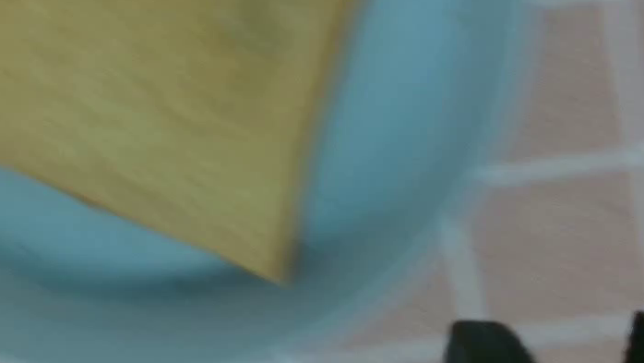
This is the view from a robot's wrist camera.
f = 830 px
Pixel column 593, row 200 appears at a camera distance of 219 mm.
Pixel column 99, row 320 appears at a camera distance of 198 mm.
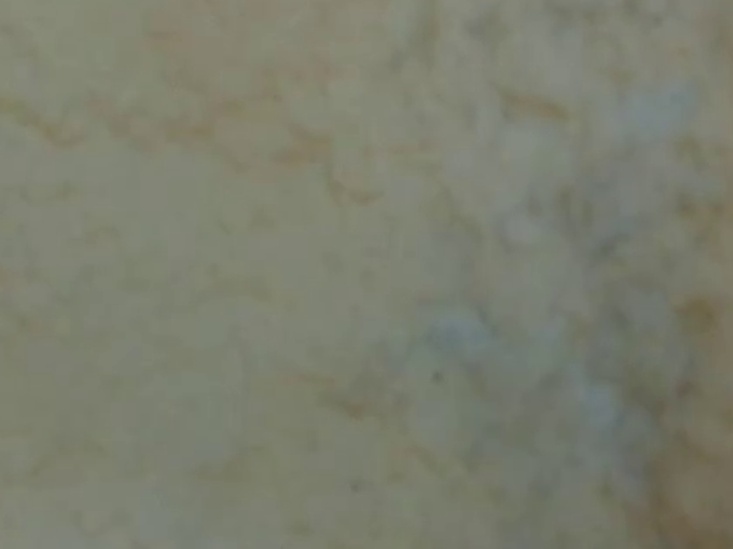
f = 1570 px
Pixel column 705, row 2 appears at a camera distance of 113 mm.
Pixel column 730, row 349 appears at a camera distance of 114 mm.
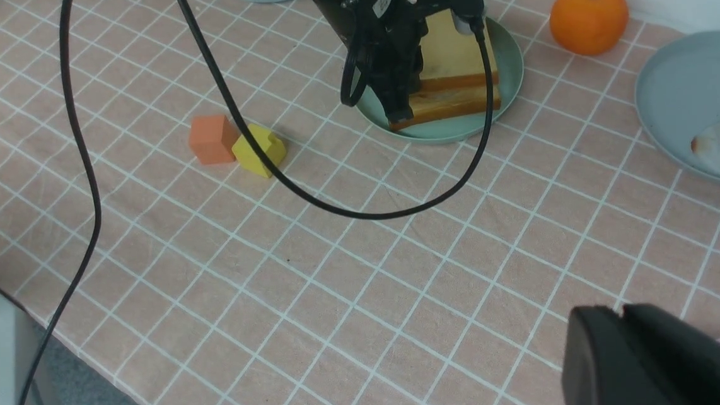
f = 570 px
Pixel column 91, row 310 appears at a camera distance of 547 mm.
Pixel column 420, row 181 appears at a camera distance of 563 mm.
